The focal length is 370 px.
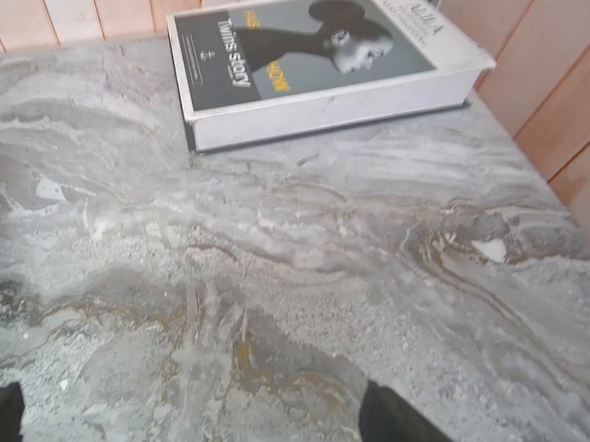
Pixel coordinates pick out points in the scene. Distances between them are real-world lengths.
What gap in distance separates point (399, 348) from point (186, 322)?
140 mm

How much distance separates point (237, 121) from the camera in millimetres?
319

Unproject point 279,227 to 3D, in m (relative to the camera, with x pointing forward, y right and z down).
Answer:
(0.306, -0.015, 0.005)

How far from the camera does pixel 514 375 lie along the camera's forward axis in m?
0.274

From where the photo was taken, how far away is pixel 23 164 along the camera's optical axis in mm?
305

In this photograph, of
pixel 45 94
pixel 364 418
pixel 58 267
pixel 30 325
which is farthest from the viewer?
pixel 45 94

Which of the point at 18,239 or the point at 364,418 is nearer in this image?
the point at 364,418

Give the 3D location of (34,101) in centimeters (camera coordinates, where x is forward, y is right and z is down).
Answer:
(35.0, -28.9, -12.5)

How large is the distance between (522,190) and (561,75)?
11.6cm

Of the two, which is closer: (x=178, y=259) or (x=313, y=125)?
(x=178, y=259)

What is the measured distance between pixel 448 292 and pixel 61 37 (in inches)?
19.82

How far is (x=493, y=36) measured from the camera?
0.441m

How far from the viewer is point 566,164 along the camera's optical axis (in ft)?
1.329

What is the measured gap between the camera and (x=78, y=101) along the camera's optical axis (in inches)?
14.14

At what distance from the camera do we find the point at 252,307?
0.268 meters

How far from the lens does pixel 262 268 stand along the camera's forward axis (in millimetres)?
285

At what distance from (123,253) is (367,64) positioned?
26.9 cm

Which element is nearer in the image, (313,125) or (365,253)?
(365,253)

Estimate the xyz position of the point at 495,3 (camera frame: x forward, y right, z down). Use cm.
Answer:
(43.2, 19.6, -20.8)

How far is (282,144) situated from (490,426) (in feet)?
0.766

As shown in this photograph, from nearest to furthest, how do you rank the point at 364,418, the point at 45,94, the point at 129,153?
the point at 364,418 < the point at 129,153 < the point at 45,94

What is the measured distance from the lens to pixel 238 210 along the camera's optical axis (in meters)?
0.309

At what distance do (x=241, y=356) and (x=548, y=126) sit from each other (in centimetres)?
34.8
